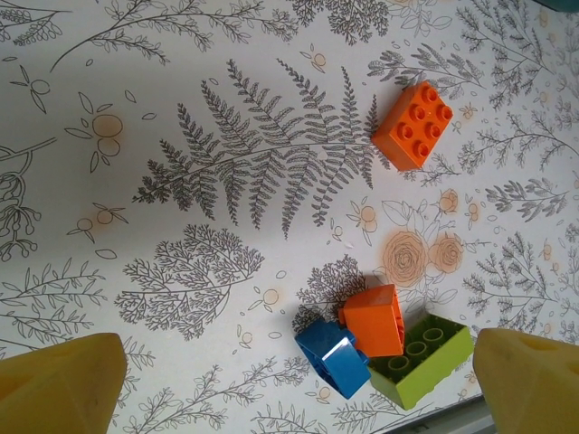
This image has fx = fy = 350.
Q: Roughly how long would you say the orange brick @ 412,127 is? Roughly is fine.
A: Approximately 2 inches
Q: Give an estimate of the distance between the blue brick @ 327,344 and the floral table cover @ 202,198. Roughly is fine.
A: Approximately 4 inches
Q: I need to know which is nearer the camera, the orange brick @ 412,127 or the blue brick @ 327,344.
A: The blue brick
